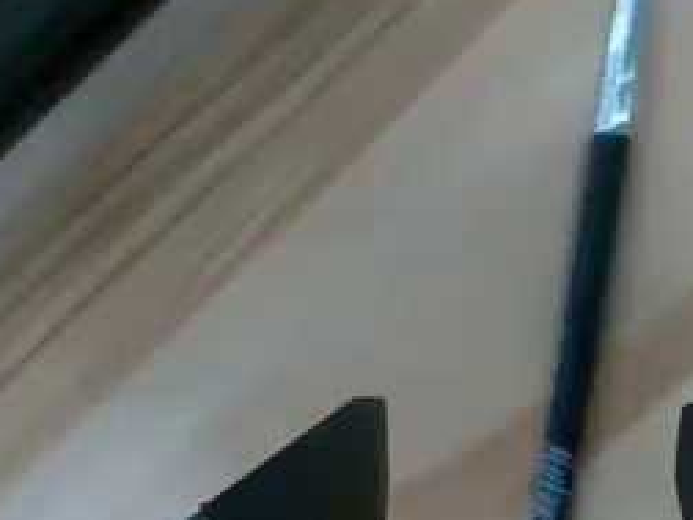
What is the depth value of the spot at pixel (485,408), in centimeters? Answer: 13.3 cm or so.
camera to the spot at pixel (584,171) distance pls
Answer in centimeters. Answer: Estimated at 12.8 cm.
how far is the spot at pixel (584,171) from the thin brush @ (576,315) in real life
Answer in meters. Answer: About 0.021 m, straight-line.
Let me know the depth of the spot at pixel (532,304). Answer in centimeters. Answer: That's 13.1 cm.
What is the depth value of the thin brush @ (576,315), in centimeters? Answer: Approximately 12.9 cm.
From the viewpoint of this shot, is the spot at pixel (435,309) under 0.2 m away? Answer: yes
